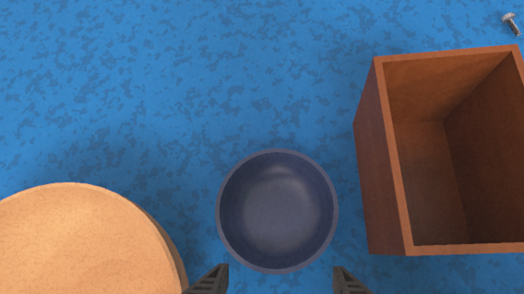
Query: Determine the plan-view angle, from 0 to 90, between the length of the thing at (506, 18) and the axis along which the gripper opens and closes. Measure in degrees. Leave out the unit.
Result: 76
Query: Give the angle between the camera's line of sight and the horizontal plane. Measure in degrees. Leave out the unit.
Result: 70
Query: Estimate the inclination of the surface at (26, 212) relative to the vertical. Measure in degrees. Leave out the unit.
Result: 17
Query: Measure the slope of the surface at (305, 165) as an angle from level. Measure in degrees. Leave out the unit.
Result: 65
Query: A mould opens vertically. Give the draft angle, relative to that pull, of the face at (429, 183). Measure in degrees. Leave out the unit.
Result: 90
